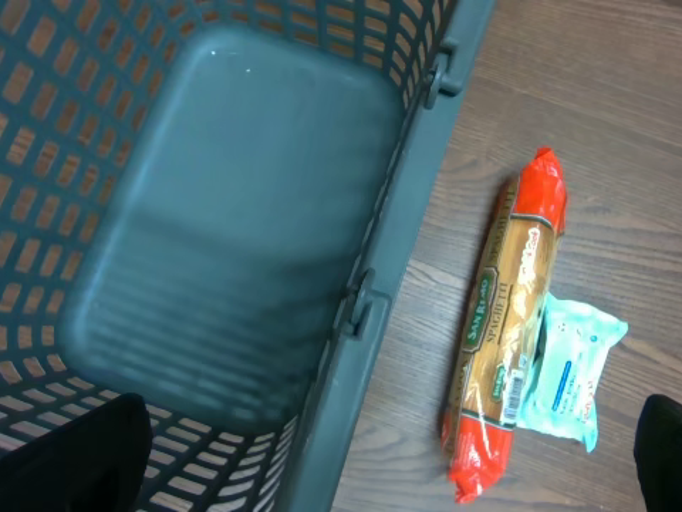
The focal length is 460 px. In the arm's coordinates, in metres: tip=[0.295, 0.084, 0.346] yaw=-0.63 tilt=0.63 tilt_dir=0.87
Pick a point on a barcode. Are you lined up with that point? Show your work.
Barcode: at (517, 379)
Where the gripper would land if lowered straight down: (365, 356)
Gap right in the image ≈ 0.128 m
Gap up in the image ≈ -0.017 m
Image right, in the arm's axes = (cos(yaw), sin(yaw)) = (cos(-0.63), sin(-0.63)) = (0.808, -0.589)
Image up, in the arm's axes = (-sin(yaw), cos(yaw)) = (0.589, 0.808)
Move = gap right · image right + gap up · image up = 0.128 · (0.808, -0.589) + (-0.017) · (0.589, 0.808) = (0.093, -0.089) m
New position = tip + move = (0.295, 0.084) + (0.093, -0.089) = (0.388, -0.005) m
Length of the move = √(0.093² + (-0.089)²) = 0.129 m
Lined up (within 0.02 m)? 0.129 ≥ 0.02, so no
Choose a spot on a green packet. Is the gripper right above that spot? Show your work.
Green packet: at (580, 333)
Where the gripper would land if lowered straight down: (365, 356)
Gap right in the image ≈ 0.197 m
Gap up in the image ≈ 0.022 m
Image right, in the arm's axes = (cos(yaw), sin(yaw)) = (cos(-0.63), sin(-0.63)) = (0.808, -0.589)
Image up, in the arm's axes = (-sin(yaw), cos(yaw)) = (0.589, 0.808)
Move = gap right · image right + gap up · image up = 0.197 · (0.808, -0.589) + 0.022 · (0.589, 0.808) = (0.172, -0.098) m
New position = tip + move = (0.295, 0.084) + (0.172, -0.098) = (0.467, -0.014) m
Length of the move = √(0.172² + (-0.098)²) = 0.198 m
Lined up (within 0.02 m)? 0.198 ≥ 0.02, so no
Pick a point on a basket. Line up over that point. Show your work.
Basket: at (186, 147)
Where the gripper would land if lowered straight down: (365, 356)
Gap right in the image ≈ -0.175 m
Gap up in the image ≈ 0.194 m
Image right, in the arm's axes = (cos(yaw), sin(yaw)) = (cos(-0.63), sin(-0.63)) = (0.808, -0.589)
Image up, in the arm's axes = (-sin(yaw), cos(yaw)) = (0.589, 0.808)
Move = gap right · image right + gap up · image up = -0.175 · (0.808, -0.589) + 0.194 · (0.589, 0.808) = (-0.027, 0.260) m
New position = tip + move = (0.295, 0.084) + (-0.027, 0.260) = (0.268, 0.344) m
Length of the move = √((-0.027)² + 0.260²) = 0.261 m
Already lined up (within 0.02 m)? 0.261 ≥ 0.02, so no
